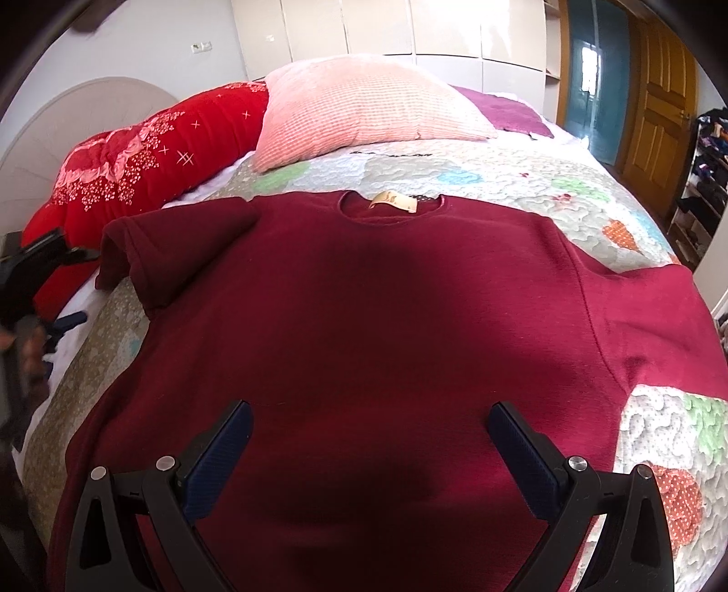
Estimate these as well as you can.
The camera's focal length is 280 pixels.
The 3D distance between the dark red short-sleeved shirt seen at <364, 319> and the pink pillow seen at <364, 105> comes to 37 centimeters.
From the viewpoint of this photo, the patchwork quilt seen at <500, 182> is 28 centimeters away.
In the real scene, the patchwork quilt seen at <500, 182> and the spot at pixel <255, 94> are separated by 56 centimeters, point to point.
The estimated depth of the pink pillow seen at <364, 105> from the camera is 33 centimeters.
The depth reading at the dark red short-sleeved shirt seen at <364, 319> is 16 centimeters.
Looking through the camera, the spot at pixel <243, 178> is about 39 centimeters away.
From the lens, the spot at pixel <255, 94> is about 44 centimeters away.
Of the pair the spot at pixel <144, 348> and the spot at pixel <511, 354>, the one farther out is the spot at pixel <144, 348>.
